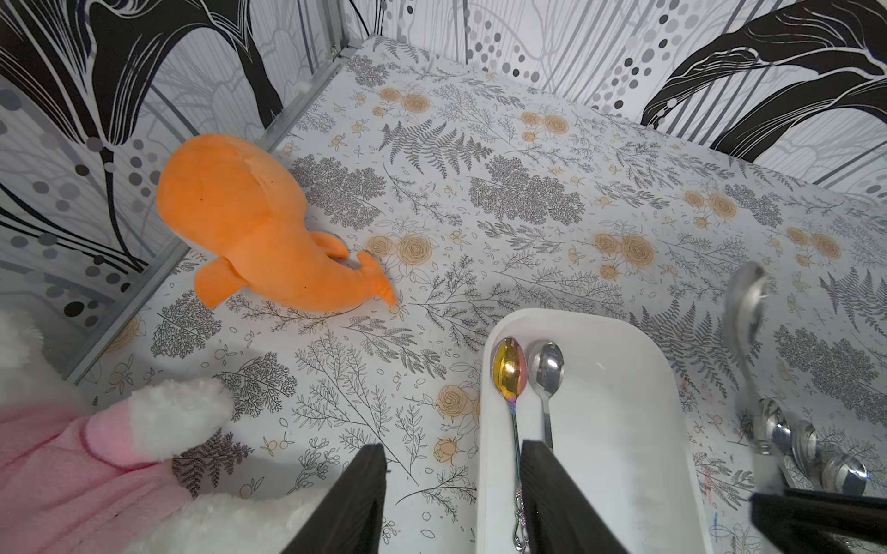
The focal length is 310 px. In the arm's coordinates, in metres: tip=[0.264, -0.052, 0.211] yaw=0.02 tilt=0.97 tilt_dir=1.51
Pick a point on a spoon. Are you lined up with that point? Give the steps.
Spoon: at (546, 358)
Going straight down, the gripper lands at: (421, 457)
Error right in the picture ≈ 0.115 m
Error up in the picture ≈ 0.077 m
Picture right, in the arm's axes = (cos(yaw), sin(yaw)) = (cos(0.02), sin(0.02)) = (1.000, 0.020)
Picture up, in the arm's axes = (-sin(yaw), cos(yaw)) = (-0.020, 1.000)
Move = error right × picture right + error up × picture up = 0.115 × (1.000, 0.020) + 0.077 × (-0.020, 1.000) = (0.113, 0.079) m
Goal = tip + move = (0.264, -0.052) + (0.113, 0.079) = (0.377, 0.027) m
Distance to move = √(0.113² + 0.079²) = 0.138 m
Lined up (within 0.02 m)? 0.138 ≥ 0.02, so no
